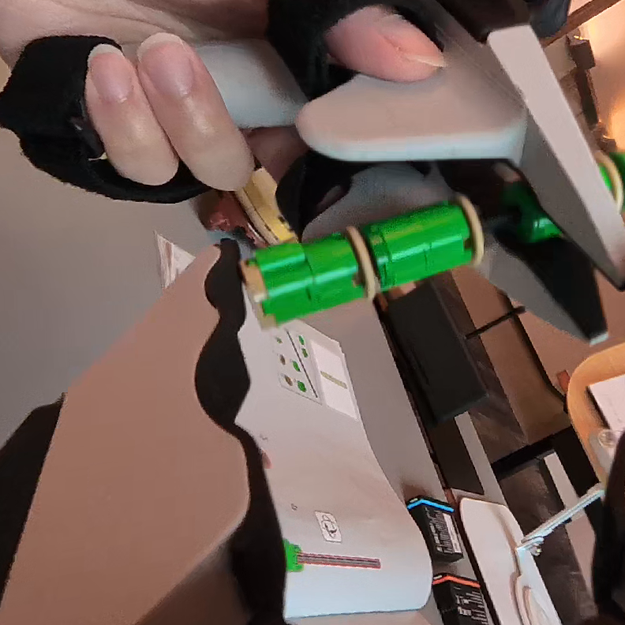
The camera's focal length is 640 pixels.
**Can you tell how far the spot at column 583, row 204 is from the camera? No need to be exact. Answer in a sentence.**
Along the camera's viewing axis, the spot at column 583, row 204 is 12 cm out.

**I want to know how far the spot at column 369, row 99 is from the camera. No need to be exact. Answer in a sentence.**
The estimated depth of the spot at column 369, row 99 from the camera is 14 cm.

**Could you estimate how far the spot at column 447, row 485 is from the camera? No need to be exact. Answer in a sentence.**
The spot at column 447, row 485 appears at a camera distance of 54 cm.

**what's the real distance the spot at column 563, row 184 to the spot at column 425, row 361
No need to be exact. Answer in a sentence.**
The straight-line distance between the spot at column 563, row 184 and the spot at column 425, row 361 is 49 cm.

